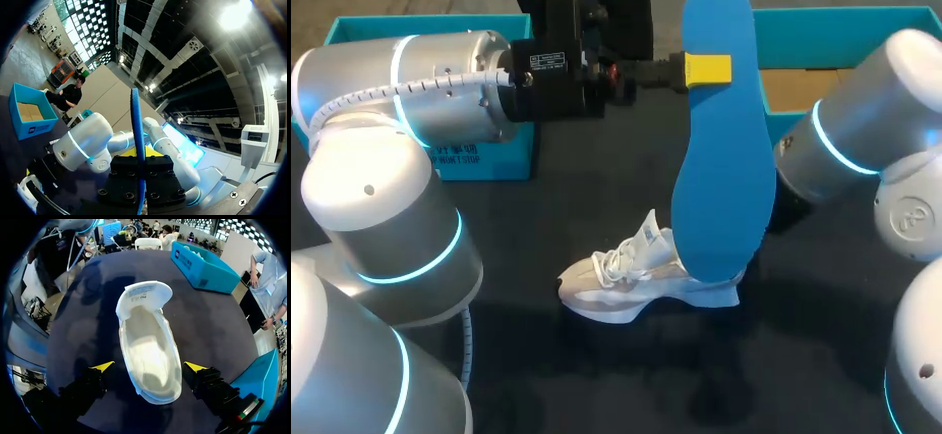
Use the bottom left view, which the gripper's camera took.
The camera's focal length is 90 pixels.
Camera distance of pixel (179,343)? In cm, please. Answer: roughly 24.4 centimeters
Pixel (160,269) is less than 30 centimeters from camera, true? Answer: nope
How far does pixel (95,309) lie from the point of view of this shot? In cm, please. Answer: roughly 28.2 centimeters
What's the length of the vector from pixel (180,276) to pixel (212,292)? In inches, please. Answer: roughly 7.1 inches
